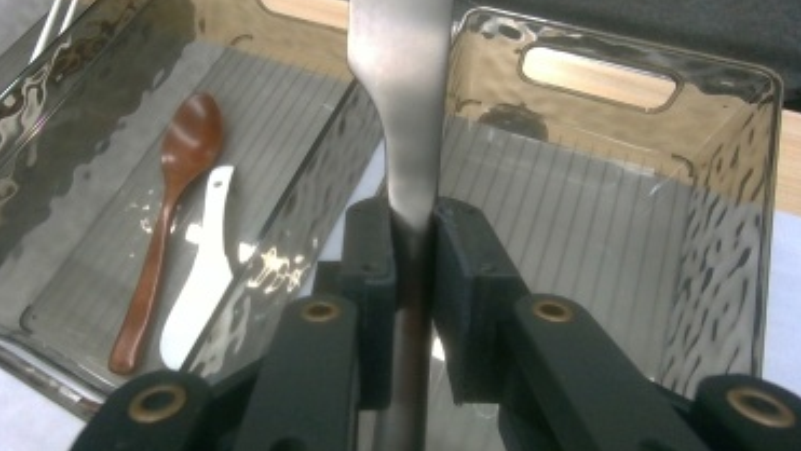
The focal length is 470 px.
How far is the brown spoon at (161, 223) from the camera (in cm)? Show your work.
True span ≈ 17.3 cm
Opposite edges: (108, 360), (211, 95)
Span in pixels = √((211 - 108)² + (360 - 95)²) = 284 px
Depth = focal length · true span / span in pixels = 470 · 17.3 / 284 = 28.6 cm
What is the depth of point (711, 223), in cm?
23.2
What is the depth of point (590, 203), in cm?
27.8
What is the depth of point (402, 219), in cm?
8.6
